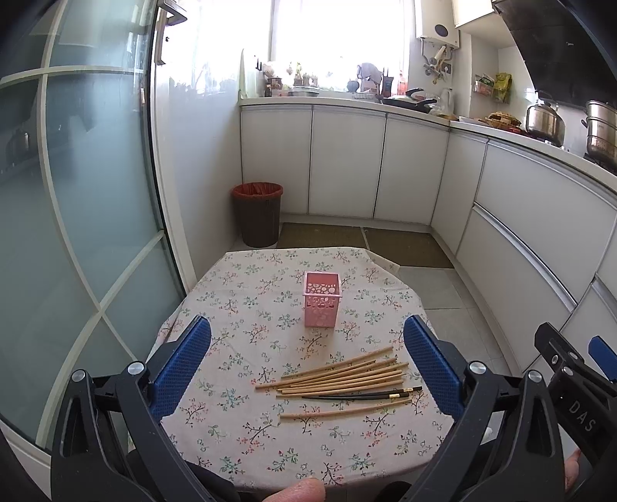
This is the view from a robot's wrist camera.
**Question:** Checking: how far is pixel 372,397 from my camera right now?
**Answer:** 0.366 m.

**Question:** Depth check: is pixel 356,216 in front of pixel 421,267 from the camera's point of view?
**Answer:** Nope.

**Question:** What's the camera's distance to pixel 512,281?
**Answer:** 0.650 m.

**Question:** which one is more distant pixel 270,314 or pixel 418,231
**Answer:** Pixel 418,231.

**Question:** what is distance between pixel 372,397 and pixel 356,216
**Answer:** 1.200 m.

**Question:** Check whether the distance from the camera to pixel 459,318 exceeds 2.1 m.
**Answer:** Nope.

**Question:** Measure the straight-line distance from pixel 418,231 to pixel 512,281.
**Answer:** 0.866 m.

